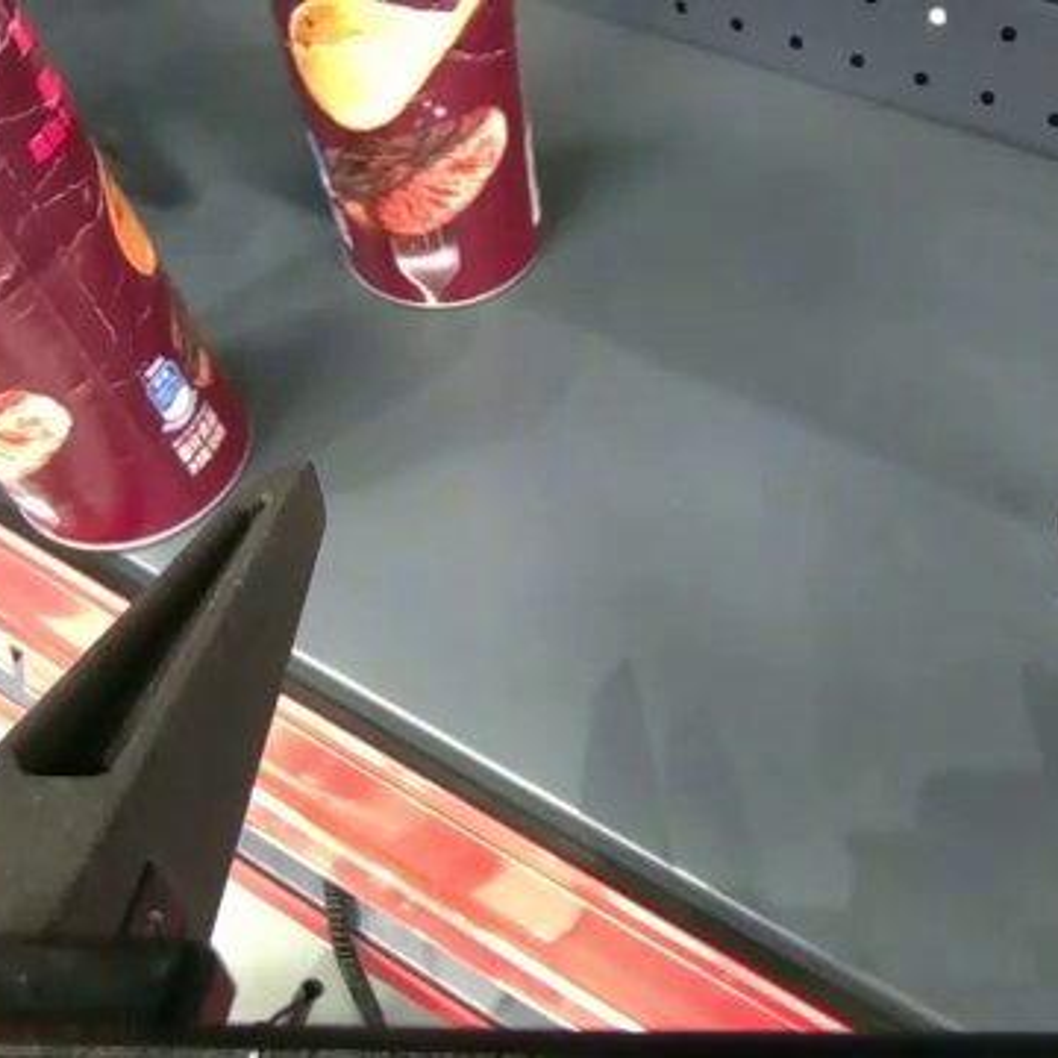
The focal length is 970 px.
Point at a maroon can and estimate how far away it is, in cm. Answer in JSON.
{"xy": [404, 63], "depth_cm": 23.6}
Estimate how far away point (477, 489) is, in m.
0.262
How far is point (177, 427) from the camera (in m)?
0.234
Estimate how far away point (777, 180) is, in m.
0.330
